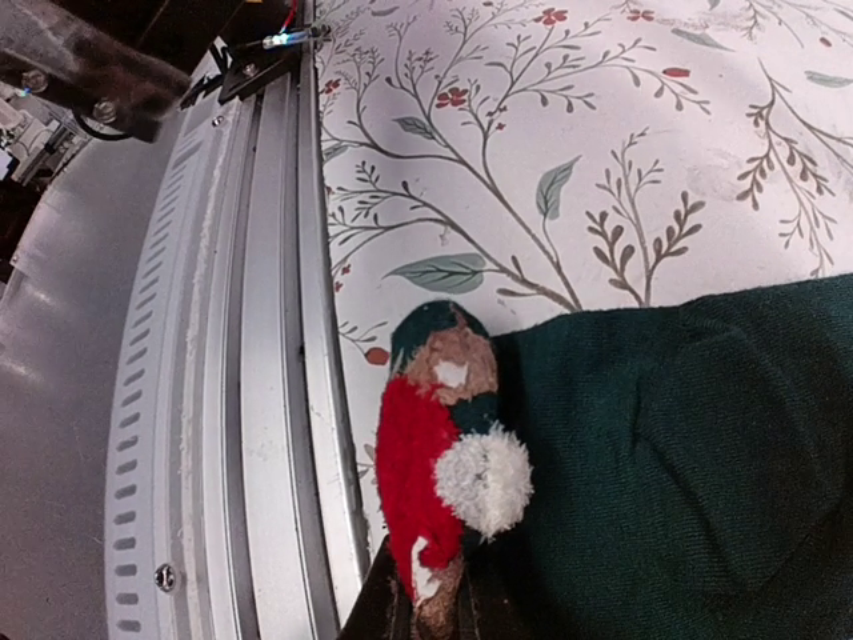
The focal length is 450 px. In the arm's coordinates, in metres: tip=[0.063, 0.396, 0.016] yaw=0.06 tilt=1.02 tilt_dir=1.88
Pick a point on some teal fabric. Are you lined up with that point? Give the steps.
Teal fabric: pixel (685, 430)
Where the gripper would land, going straight down: (434, 549)
Gap right in the picture: about 0.058 m
Gap up in the picture: about 0.018 m
Picture right, in the arm's axes = (cos(yaw), sin(yaw)) = (cos(0.06), sin(0.06)) = (0.998, 0.060)
Picture up, in the arm's axes = (-sin(yaw), cos(yaw)) = (-0.060, 0.998)
Move = gap right * picture right + gap up * picture up = 0.058 * (0.998, 0.060) + 0.018 * (-0.060, 0.998) = (0.057, 0.021) m
Goal = tip + move = (0.063, 0.396) + (0.057, 0.021) = (0.120, 0.417) m
Length of the move = sqrt(0.057^2 + 0.021^2) = 0.061 m
Lined up (within 0.02 m)? 0.061 >= 0.02, so no
